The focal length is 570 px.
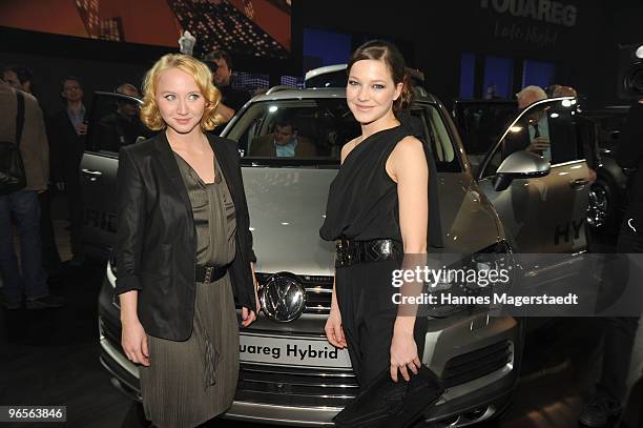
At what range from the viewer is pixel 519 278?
2461mm

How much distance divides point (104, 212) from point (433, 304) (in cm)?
239

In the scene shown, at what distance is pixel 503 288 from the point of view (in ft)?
7.47

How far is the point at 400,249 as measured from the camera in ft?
5.08

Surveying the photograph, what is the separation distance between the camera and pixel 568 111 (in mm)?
3689

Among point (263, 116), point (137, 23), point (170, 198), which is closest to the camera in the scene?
point (170, 198)

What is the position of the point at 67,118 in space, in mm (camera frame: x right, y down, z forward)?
(-2284, -861, 5168)

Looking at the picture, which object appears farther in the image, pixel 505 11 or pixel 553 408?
pixel 505 11

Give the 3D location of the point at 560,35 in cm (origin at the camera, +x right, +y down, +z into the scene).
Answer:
(729, -545, 1752)

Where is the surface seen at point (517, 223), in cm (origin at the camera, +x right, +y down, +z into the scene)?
(109, 5, 319)

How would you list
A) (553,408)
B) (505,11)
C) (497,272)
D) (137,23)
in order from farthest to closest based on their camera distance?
(505,11) > (137,23) > (553,408) > (497,272)

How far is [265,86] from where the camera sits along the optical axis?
955 cm

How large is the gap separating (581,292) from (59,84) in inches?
244

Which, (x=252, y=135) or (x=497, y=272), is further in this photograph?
(x=252, y=135)

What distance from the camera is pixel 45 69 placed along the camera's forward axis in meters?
6.86

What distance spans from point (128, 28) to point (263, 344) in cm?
646

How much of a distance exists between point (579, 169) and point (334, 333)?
2572mm

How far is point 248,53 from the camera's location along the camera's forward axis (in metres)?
8.93

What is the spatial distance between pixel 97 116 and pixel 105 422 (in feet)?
7.42

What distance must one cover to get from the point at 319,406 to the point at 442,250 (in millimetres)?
728

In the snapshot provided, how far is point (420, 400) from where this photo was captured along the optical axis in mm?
1548

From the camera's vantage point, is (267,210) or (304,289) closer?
(304,289)

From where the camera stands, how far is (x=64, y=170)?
16.8 ft
